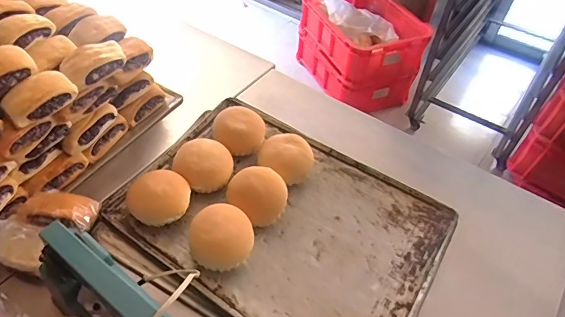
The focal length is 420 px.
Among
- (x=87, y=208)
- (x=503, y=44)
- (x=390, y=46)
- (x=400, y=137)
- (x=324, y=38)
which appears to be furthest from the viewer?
(x=503, y=44)

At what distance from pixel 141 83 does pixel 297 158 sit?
1.099 feet

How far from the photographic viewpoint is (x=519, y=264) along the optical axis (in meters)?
0.793

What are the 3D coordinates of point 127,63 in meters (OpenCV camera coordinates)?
(-0.270, -0.166, 0.698)

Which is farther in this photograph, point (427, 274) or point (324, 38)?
point (324, 38)

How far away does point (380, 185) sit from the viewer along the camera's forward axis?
0.710 m

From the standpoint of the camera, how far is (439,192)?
0.796 meters

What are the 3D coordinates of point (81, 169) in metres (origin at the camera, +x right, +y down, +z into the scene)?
(-0.345, 0.019, 0.693)

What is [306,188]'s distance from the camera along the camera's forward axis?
696 millimetres

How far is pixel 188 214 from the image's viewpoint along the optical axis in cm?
64.4

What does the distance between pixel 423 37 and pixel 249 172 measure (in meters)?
1.393

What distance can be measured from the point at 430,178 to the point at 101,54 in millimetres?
608

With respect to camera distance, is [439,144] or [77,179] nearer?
[77,179]

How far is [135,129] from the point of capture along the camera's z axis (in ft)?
2.537

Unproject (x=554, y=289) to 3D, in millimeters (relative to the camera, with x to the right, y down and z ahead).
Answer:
(451, 218, 777)

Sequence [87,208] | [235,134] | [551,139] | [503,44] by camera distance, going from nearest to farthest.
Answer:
1. [87,208]
2. [235,134]
3. [551,139]
4. [503,44]

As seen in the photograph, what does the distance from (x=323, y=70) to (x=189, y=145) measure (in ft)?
4.347

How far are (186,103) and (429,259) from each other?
595 millimetres

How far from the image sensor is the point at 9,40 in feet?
2.029

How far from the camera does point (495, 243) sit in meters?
0.798

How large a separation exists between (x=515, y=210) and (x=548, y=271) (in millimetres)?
115

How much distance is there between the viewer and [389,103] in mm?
1945
